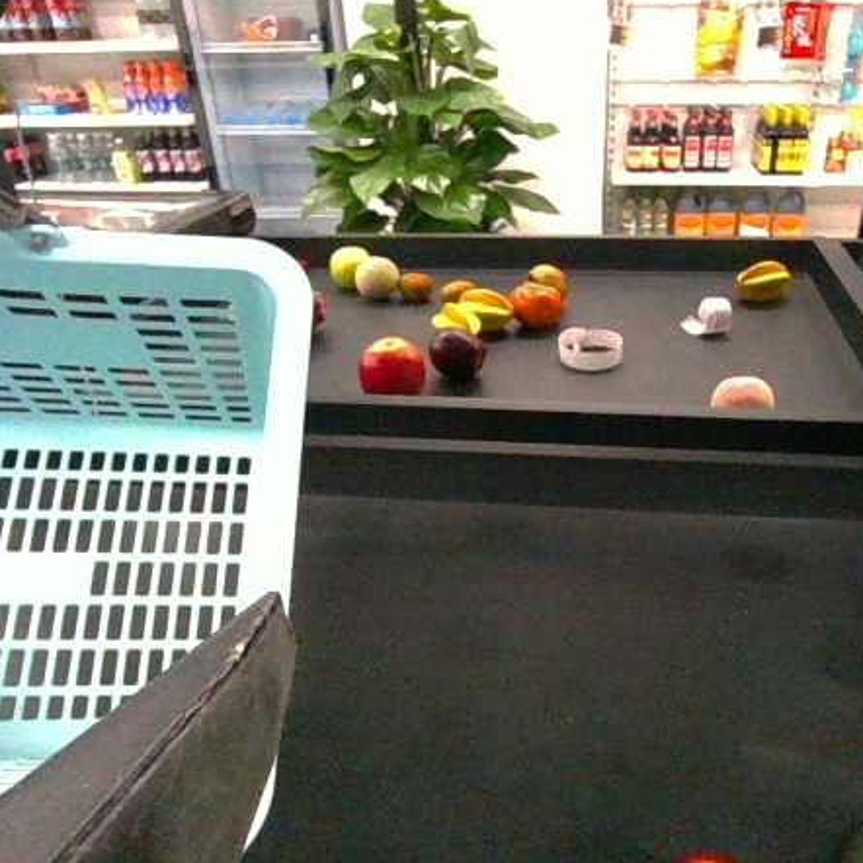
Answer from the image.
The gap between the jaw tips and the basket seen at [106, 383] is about 410 mm.
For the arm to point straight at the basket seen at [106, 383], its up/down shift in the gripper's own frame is 119 mm down.
